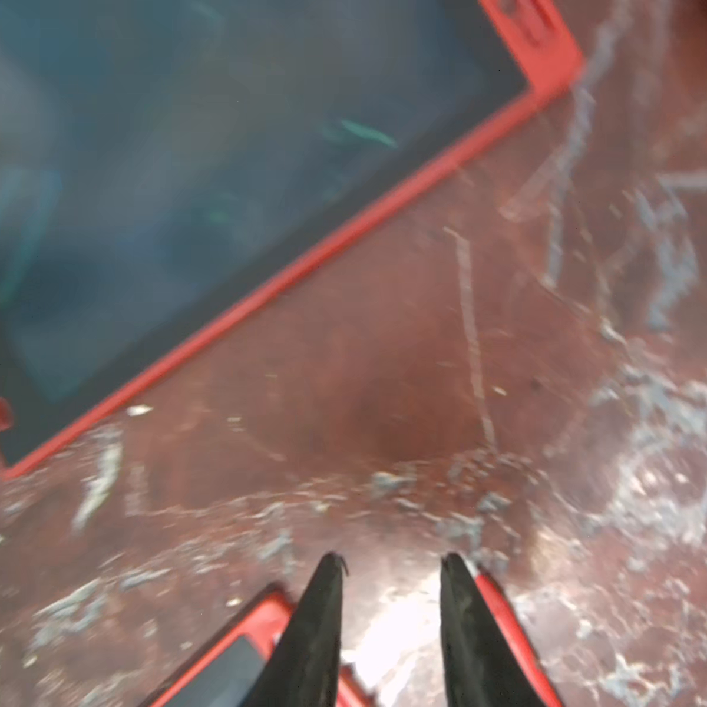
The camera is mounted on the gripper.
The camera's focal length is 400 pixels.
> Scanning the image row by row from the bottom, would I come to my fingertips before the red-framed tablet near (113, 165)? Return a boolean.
true
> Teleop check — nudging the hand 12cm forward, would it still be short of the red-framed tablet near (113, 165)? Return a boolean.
false
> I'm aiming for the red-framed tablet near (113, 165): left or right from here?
left
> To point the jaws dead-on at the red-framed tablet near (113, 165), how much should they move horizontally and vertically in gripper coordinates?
left: 9.2cm, up: 8.0cm
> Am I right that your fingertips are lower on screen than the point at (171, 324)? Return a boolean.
true
